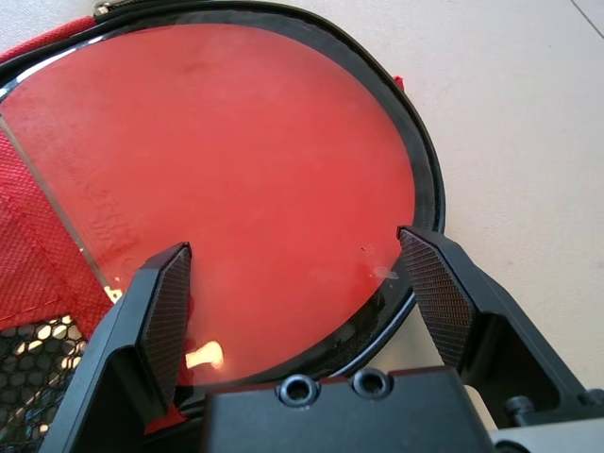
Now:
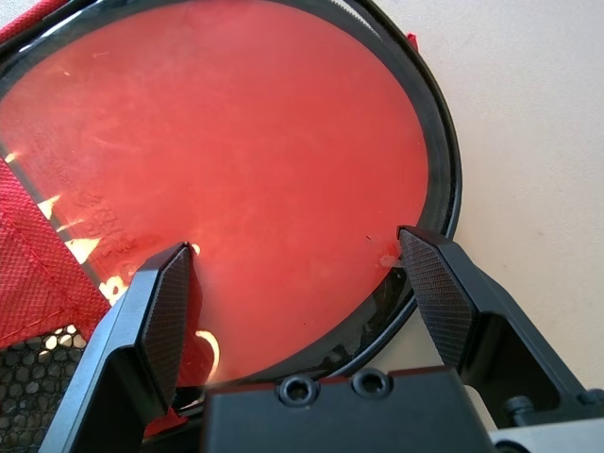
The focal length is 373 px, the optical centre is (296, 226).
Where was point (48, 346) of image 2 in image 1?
[40, 336]
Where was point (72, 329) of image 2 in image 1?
[68, 320]
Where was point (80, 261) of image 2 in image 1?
[83, 252]
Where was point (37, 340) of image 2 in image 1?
[30, 328]
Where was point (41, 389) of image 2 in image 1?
[28, 381]
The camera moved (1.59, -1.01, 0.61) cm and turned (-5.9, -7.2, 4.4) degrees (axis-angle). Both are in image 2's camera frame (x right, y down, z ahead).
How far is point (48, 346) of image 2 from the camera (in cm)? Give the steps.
Same point in image 1: (40, 336)
Lens distortion: small
Without the rotation = (40, 336) rotated by (5.9, 7.2, -4.4) degrees = (116, 305)
Parallax in x = 116 - 48 = 68 px
Pixels from centre = 116 - 296 = -180 px
Depth = (focal length * move right - pixels from centre * move ahead) / parallax = (373 * 1.59 - (-180) * 0.61) / 68 = (593.07 - (-109.8)) / 68 = 702.87 / 68 = 10.3 cm
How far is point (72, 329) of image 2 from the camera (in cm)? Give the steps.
Same point in image 1: (68, 320)
Lens distortion: small
Without the rotation = (68, 320) rotated by (5.9, 7.2, -4.4) degrees = (138, 289)
Parallax in x = 138 - 72 = 66 px
Pixels from centre = 138 - 296 = -158 px
Depth = (focal length * move right - pixels from centre * move ahead) / parallax = (373 * 1.59 - (-158) * 0.61) / 66 = (593.07 - (-96.38)) / 66 = 689.45 / 66 = 10.4 cm
